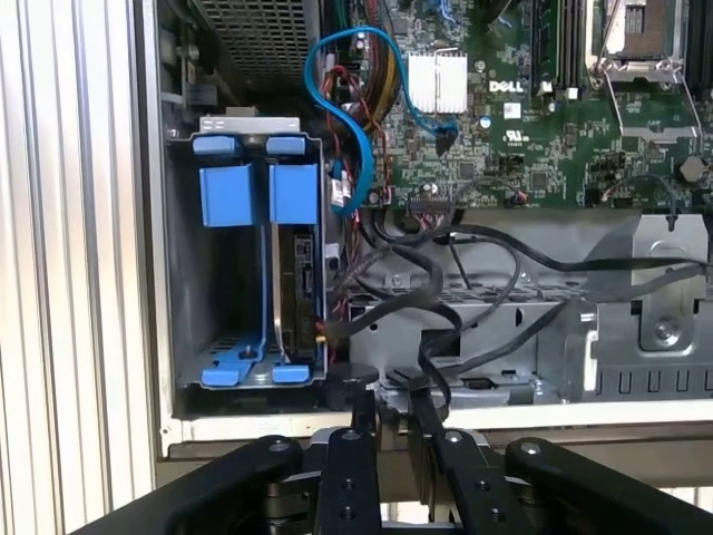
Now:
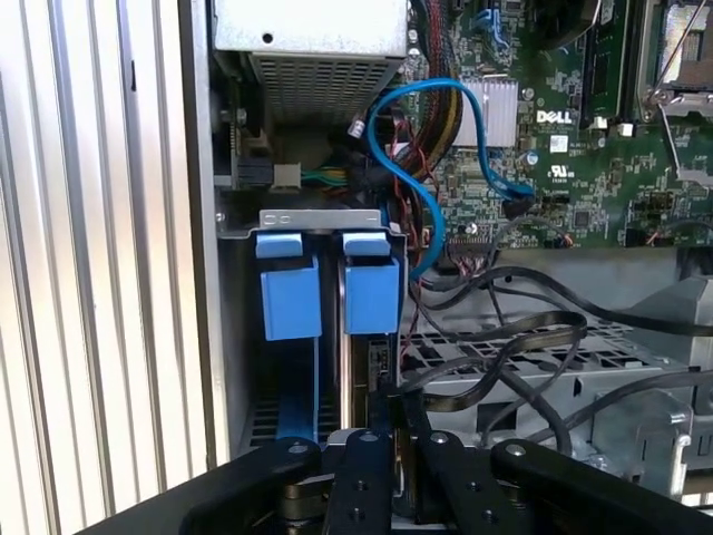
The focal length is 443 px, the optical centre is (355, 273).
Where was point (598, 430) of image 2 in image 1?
[541, 360]
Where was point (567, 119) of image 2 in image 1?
[519, 88]
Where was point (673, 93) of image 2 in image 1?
[620, 62]
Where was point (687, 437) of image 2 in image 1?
[595, 333]
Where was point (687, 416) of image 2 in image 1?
[596, 316]
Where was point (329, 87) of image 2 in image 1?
[269, 34]
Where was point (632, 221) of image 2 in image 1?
[589, 182]
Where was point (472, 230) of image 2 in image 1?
[432, 189]
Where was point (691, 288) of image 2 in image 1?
[629, 226]
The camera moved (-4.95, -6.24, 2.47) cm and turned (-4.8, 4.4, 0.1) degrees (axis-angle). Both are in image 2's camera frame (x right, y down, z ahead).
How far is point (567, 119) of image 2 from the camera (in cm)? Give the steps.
Same point in image 1: (519, 88)
Lens distortion: small
Without the rotation = (519, 88) rotated by (4.8, -4.4, -0.1) degrees = (487, 48)
Parallax in x = 487 - 567 = -80 px
Pixels from centre = 487 - 355 = 132 px
Depth = (focal length · move right - pixels from centre · move ahead) / parallax = (443 · (-4.95) - 132 · 2.47) / (-80) = (-2192.85 - 326.04) / (-80) = -2518.89 / (-80) = 31.5 cm
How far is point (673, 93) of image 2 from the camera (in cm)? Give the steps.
Same point in image 1: (620, 62)
Lens distortion: small
Without the rotation = (620, 62) rotated by (4.8, -4.4, -0.1) degrees = (586, 24)
Parallax in x = 586 - 673 = -87 px
Pixels from centre = 586 - 355 = 231 px
Depth = (focal length · move right - pixels from centre · move ahead) / parallax = (443 · (-4.95) - 231 · 2.47) / (-87) = (-2192.85 - 570.57) / (-87) = -2763.42 / (-87) = 31.8 cm
